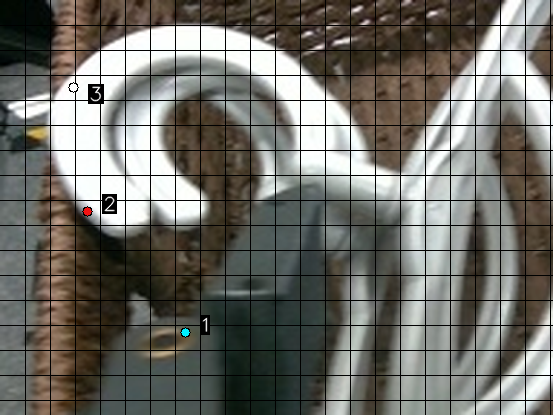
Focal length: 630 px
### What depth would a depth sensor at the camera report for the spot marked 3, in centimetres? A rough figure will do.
16cm.

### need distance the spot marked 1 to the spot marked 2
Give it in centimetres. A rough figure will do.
8cm.

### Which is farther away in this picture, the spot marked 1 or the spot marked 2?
The spot marked 2.

